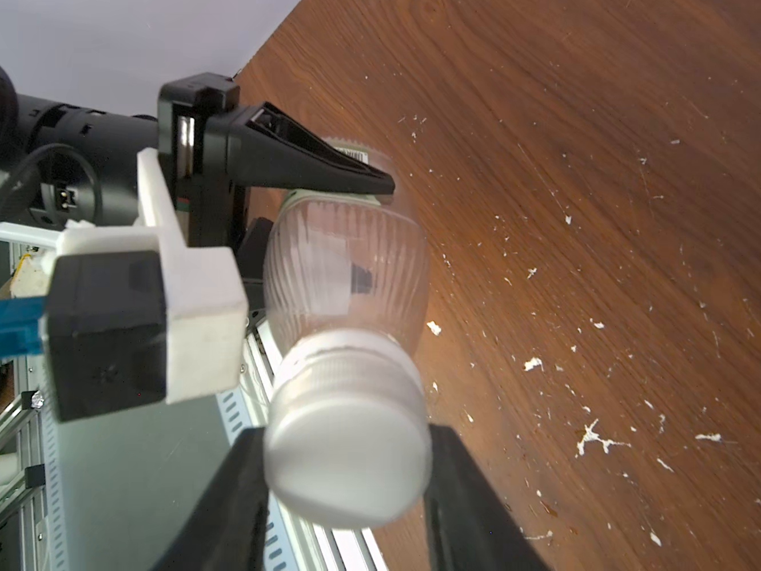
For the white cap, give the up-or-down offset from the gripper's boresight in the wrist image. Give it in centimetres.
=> 1.6cm up.
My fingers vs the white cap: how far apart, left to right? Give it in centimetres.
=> 0.3cm right.
